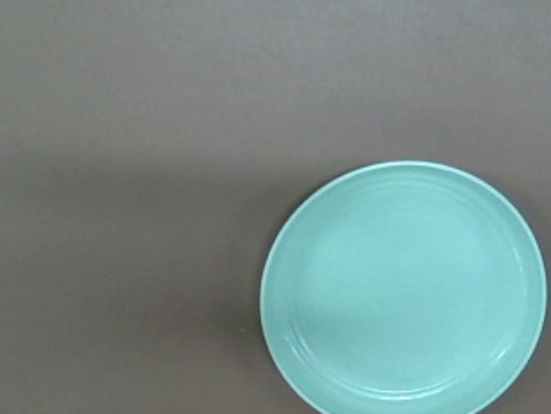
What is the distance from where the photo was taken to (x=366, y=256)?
48.5cm

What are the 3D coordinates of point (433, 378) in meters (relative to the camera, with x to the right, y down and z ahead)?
(0.115, 0.126, 0.498)

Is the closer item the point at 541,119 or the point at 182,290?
the point at 541,119

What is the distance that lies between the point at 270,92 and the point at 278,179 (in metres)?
0.058

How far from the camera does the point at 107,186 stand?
19.22 inches

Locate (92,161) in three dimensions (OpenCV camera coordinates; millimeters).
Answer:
(-123, -30, 485)

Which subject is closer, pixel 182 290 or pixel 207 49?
pixel 207 49

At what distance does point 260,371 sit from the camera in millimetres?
509

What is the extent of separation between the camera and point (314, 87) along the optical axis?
0.471 m

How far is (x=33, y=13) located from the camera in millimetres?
469

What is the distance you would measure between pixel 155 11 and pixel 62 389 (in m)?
0.277

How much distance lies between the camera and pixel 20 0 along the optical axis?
0.468 metres

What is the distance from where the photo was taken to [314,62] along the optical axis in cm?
46.8

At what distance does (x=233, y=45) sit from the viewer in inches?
18.42

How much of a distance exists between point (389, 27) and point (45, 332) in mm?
321

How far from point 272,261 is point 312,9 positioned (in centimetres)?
16.7

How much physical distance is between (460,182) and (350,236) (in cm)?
8.3

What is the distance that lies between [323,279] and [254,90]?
13.7 centimetres

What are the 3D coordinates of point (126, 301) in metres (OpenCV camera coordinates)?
(-0.105, 0.068, 0.503)

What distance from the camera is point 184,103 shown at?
0.476m
